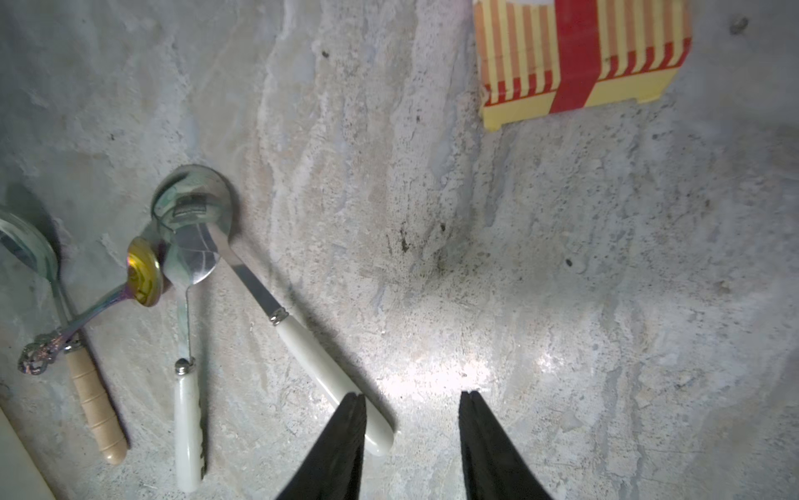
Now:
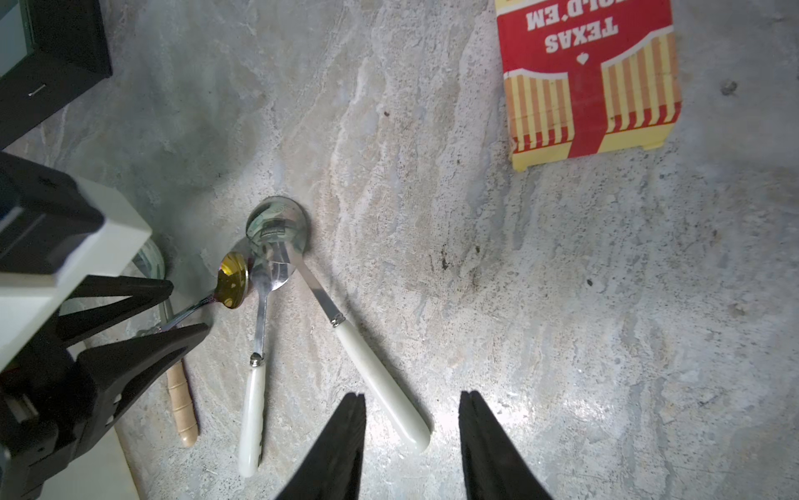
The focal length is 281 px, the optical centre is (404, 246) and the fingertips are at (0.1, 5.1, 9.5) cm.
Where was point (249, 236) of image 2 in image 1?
[157, 215]
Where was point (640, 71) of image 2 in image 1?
out of view
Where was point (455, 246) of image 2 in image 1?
[416, 223]
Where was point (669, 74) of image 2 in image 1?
[679, 1]
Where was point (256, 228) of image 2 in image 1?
[167, 205]
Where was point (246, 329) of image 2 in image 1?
[172, 328]
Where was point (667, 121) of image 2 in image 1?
[671, 64]
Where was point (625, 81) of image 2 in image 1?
[625, 8]
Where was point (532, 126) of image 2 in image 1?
[509, 70]
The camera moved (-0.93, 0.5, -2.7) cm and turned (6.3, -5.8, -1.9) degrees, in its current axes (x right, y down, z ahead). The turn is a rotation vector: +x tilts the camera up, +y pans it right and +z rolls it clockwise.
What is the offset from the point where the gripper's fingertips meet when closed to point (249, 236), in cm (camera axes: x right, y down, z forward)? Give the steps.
In image 1: (157, 215)
Lens distortion: small
Without the rotation = (157, 215) rotated by (-6.3, 5.8, 1.9) degrees = (205, 240)
Shift in x = 205 - 249 = -44 px
Pixels from centre = 205 - 404 = -199 px
Depth = (focal length * move right - pixels from centre * move ahead) / shift = (281 * (-0.93) - (-199) * (-2.7)) / (-44) = (-261.33 - 537.3) / (-44) = -798.63 / (-44) = 18.2 cm
Right of the camera = (x - centre x) * depth / focal length = (249 - 404) * 18.2 / 281 = -10.0 cm
Down from the camera = (y - centre y) * depth / focal length = (236 - 246) * 18.2 / 281 = -0.6 cm
From the fingertips = (right, down, depth) - fingertips = (-10.0, -0.6, 18.2) - (0.1, 5.1, 9.5) = (-10.1, -5.7, 8.7) cm
Between the fingers? no
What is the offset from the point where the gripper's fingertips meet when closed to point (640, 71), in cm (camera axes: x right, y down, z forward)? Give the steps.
In image 1: out of view, so can't triangulate
Depth by eye ≈ 11.2 cm
Right of the camera ≈ 9.4 cm
Down from the camera ≈ -6.5 cm
From the fingertips = (right, down, depth) - fingertips = (9.4, -6.5, 11.2) - (0.1, 5.1, 9.5) = (9.3, -11.6, 1.7) cm
Between the fingers? no
